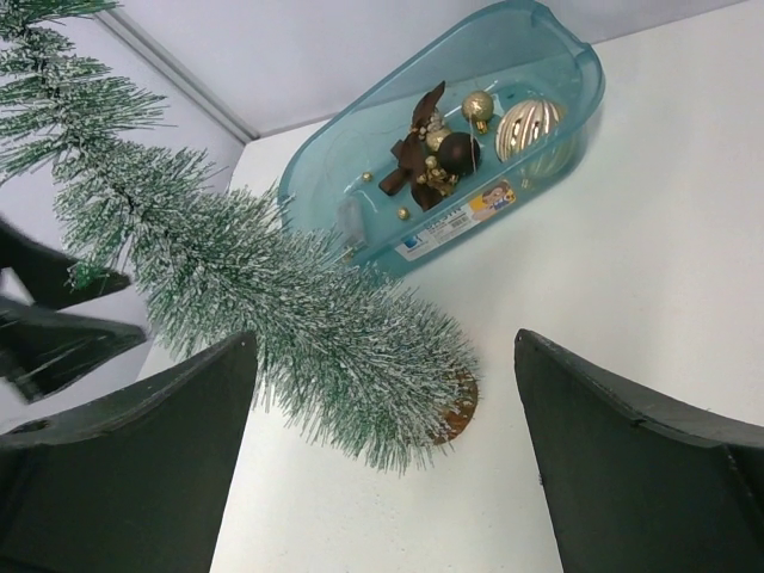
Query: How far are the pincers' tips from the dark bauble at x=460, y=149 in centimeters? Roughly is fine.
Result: 40cm
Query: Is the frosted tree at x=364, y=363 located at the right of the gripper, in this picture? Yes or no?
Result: no
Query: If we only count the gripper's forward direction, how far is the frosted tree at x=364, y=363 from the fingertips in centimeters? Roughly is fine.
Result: 8cm
